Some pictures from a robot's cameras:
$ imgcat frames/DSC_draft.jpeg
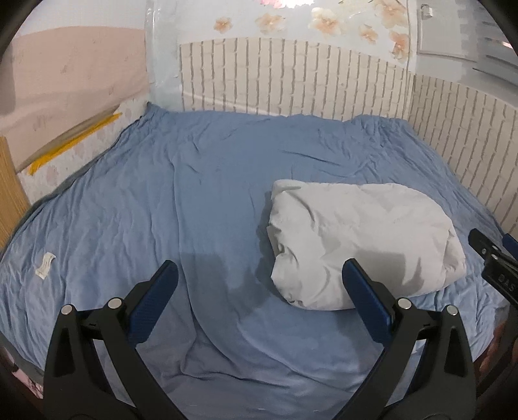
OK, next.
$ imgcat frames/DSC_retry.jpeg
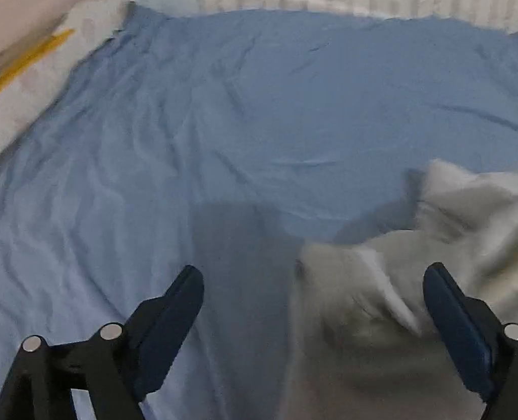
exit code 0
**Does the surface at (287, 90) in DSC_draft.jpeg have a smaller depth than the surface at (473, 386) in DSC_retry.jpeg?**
nope

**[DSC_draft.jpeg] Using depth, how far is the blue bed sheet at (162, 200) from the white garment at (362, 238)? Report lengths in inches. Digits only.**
22.4

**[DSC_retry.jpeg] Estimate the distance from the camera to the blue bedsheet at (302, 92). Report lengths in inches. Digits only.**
21.3

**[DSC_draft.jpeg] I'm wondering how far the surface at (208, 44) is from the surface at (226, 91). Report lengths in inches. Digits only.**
16.1

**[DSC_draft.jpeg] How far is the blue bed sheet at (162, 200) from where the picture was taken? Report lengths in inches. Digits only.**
22.6

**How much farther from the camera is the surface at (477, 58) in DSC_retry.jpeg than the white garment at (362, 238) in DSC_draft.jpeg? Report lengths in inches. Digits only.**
7.3

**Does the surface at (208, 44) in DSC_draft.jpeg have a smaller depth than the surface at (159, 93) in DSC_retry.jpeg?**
nope

